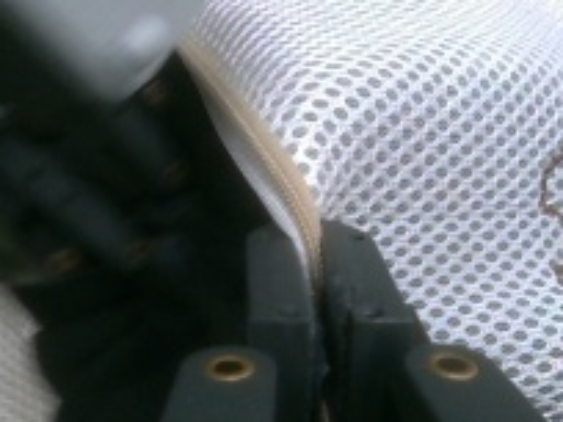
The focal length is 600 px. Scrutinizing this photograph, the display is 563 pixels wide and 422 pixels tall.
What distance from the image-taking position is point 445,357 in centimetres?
8.8

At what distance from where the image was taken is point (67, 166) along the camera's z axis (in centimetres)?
13.3

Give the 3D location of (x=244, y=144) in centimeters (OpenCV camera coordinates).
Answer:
(-0.9, -1.5, 13.9)

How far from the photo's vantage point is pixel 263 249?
117 mm

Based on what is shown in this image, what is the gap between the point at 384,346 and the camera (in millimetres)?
94

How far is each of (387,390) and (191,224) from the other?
7.6 centimetres

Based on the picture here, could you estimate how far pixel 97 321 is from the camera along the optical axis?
159mm

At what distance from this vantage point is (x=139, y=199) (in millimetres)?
147

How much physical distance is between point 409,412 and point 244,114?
8.4 cm

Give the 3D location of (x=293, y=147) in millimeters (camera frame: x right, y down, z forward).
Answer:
(3, -14, 139)

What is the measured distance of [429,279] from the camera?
157 millimetres

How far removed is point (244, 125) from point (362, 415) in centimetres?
7.3

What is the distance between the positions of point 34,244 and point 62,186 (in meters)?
0.015

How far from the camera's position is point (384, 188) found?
0.491ft

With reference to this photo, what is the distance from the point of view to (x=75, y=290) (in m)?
0.152

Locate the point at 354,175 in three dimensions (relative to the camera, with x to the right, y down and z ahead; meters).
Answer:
(0.017, -0.008, 0.145)

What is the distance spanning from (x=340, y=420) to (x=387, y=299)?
0.021 m

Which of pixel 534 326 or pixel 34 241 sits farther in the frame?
pixel 534 326

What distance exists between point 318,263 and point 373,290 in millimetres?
18
